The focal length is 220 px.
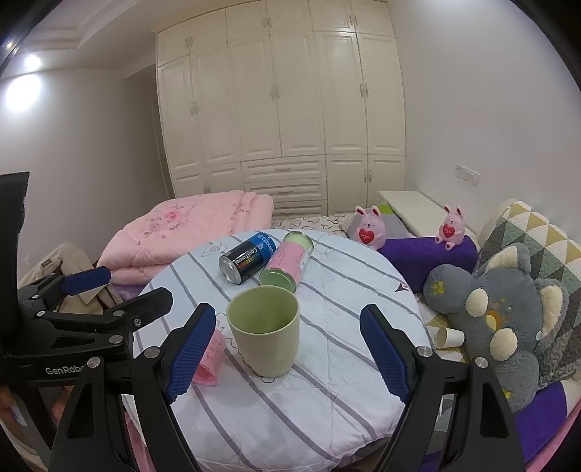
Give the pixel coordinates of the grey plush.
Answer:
(505,312)

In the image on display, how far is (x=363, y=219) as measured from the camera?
719mm

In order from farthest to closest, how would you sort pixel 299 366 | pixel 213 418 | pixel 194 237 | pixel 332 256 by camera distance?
1. pixel 194 237
2. pixel 332 256
3. pixel 299 366
4. pixel 213 418

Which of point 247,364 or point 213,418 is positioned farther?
point 247,364

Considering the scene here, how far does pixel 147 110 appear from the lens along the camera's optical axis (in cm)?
244.4

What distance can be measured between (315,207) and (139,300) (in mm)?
2079

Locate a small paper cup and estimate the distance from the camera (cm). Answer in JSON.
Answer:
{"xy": [450, 338], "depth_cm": 50.5}

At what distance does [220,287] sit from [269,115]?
5.889ft

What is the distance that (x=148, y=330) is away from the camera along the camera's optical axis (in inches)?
12.54

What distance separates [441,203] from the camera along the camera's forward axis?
1.28 metres

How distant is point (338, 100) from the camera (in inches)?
62.65

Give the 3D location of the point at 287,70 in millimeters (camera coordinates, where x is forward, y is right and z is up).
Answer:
(1482, 13, 1545)

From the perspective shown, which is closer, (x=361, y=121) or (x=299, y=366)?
(x=299, y=366)

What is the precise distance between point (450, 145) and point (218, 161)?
1933 millimetres

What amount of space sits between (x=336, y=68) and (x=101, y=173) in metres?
2.72

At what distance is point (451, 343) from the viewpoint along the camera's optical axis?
0.50 meters

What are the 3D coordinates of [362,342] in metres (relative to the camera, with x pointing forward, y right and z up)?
(0.277, 0.104, -0.129)

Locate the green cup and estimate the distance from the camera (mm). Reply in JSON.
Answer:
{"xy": [265, 323], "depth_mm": 272}

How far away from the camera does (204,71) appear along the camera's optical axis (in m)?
1.49

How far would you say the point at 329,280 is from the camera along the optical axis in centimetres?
41.1
